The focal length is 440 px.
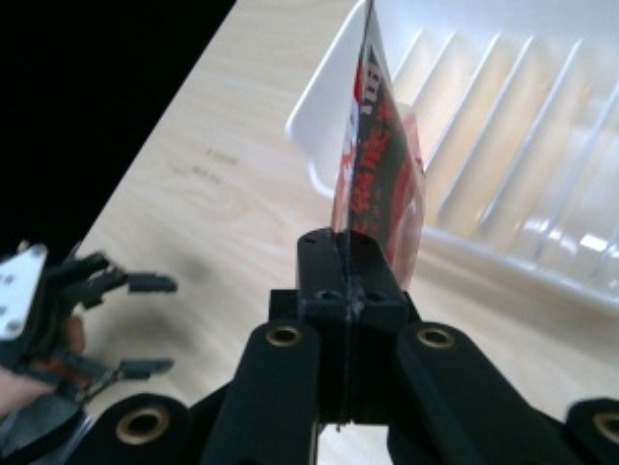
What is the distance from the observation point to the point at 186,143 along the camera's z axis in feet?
1.65

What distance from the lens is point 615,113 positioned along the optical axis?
0.929 ft

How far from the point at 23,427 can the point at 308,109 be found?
1565 mm

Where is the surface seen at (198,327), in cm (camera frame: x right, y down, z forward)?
(-10.0, 8.5, 39.6)

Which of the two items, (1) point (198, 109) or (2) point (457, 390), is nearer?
(2) point (457, 390)

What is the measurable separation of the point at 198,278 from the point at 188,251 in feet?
0.12

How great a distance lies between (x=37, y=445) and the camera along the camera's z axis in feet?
3.99

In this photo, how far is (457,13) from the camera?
0.29 m

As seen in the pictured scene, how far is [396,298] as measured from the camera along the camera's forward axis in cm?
7.8

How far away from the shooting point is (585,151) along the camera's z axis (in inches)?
11.45

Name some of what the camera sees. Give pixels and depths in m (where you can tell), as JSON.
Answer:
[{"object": "ribbed tray", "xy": [571, 139], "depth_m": 0.297}, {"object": "packet", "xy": [379, 156]}]

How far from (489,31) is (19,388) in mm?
437

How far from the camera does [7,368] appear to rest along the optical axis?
30.5 centimetres

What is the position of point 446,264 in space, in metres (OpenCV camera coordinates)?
(0.094, 0.022, 0.308)

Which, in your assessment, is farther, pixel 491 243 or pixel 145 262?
pixel 145 262

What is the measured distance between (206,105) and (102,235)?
0.20 m

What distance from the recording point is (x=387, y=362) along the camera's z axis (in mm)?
78

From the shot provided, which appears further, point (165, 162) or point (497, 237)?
point (165, 162)
